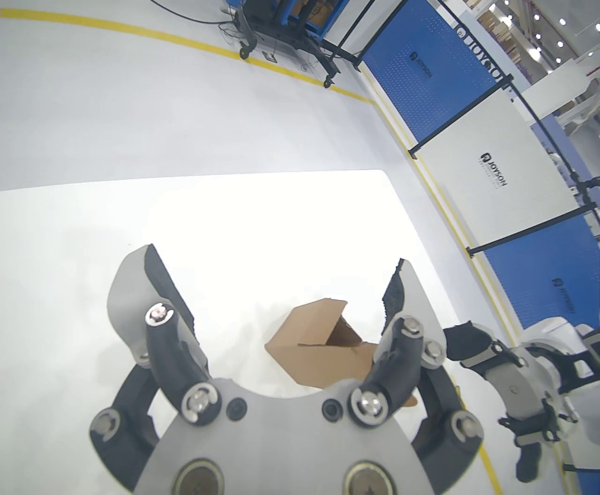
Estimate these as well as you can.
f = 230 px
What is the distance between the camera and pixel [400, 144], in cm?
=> It's about 282 centimetres away.
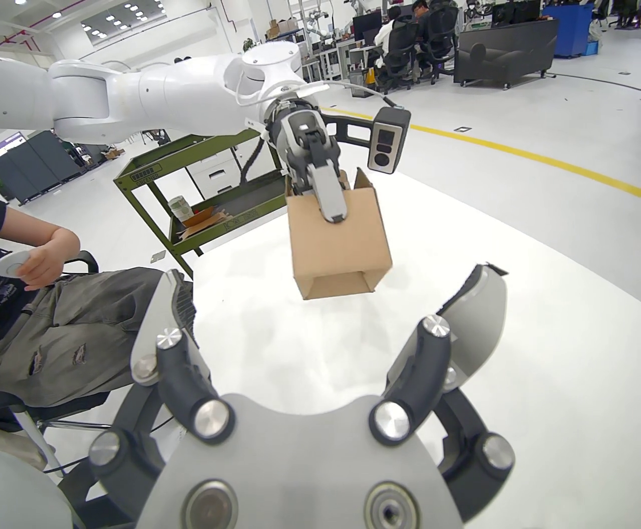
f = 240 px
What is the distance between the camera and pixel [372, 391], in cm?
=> It's about 29 centimetres away.
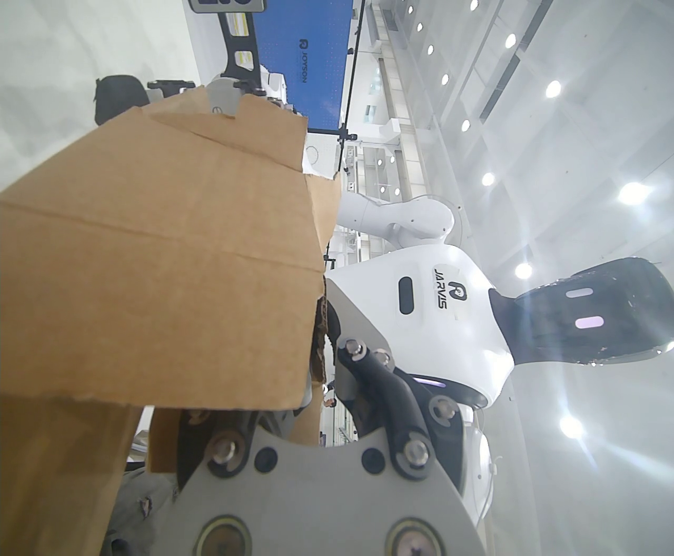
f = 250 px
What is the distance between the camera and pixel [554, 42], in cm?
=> It's about 281 centimetres away.
